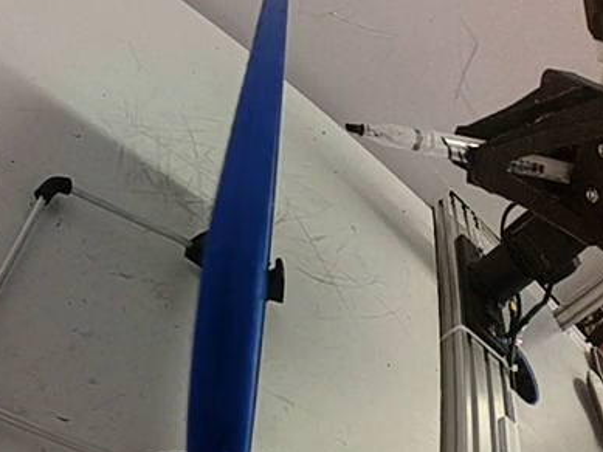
Depth check: which is nearer the camera, the spot at [594, 89] or the spot at [537, 30]?
the spot at [594, 89]
How far back from the lens is the spot at [391, 202]?
approx. 66.2 centimetres
What's the depth to the spot at [183, 17]?
approx. 63.2 centimetres
Report the depth value at the spot at [135, 127].
approx. 40.2 centimetres
Could you estimate how far the spot at [343, 147] is from the camera?
approx. 67.6 centimetres
Give me the range from the camera to the spot at [422, 143].
approx. 19.9 centimetres
